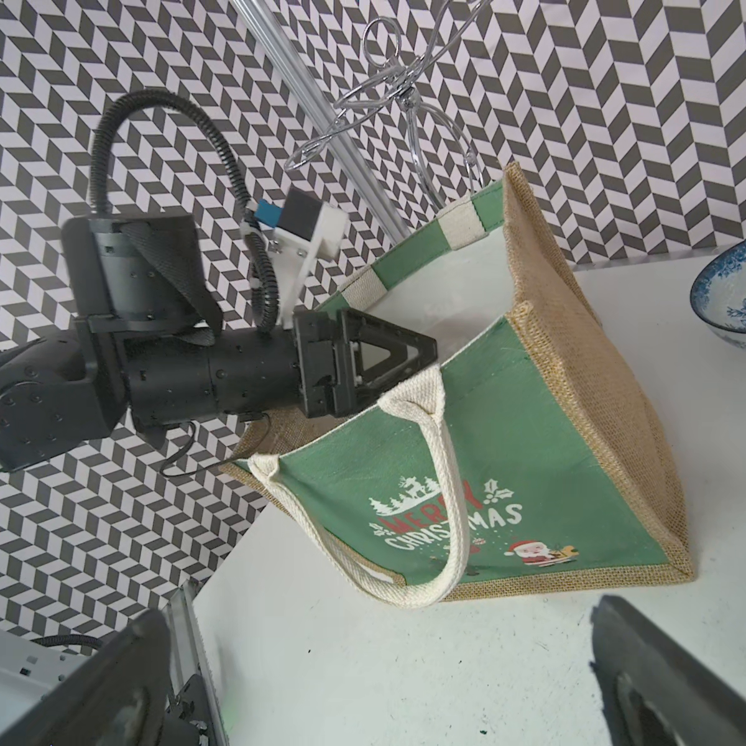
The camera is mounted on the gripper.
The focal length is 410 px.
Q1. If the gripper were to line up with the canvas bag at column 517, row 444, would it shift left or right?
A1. right

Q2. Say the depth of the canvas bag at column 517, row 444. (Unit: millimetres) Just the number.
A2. 236

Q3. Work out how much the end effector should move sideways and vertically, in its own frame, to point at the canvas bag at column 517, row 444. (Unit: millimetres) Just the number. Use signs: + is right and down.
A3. (90, 43)

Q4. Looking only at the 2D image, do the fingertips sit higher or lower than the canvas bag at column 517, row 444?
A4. lower

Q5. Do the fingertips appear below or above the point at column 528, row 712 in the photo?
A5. above

